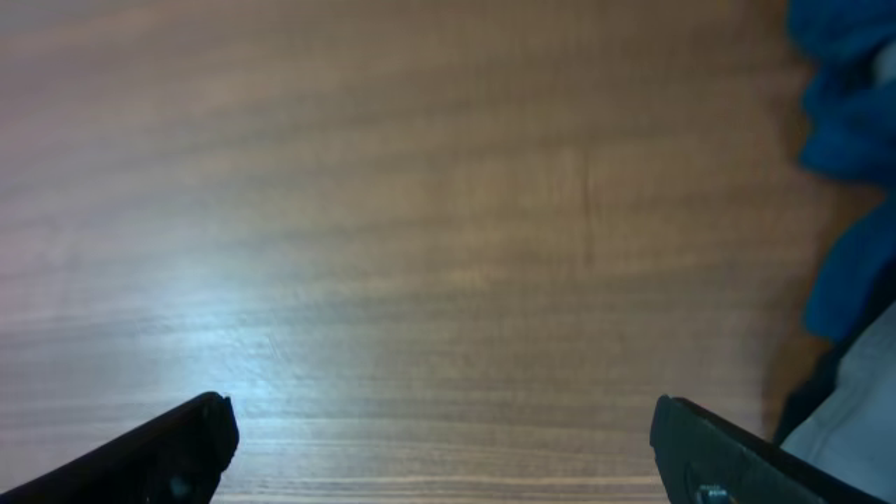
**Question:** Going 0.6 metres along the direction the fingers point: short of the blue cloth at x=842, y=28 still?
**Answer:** nope

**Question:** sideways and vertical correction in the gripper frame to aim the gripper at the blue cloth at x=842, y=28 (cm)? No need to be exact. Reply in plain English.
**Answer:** The alignment correction needed for the blue cloth at x=842, y=28 in the end effector's frame is 26 centimetres right and 8 centimetres up.

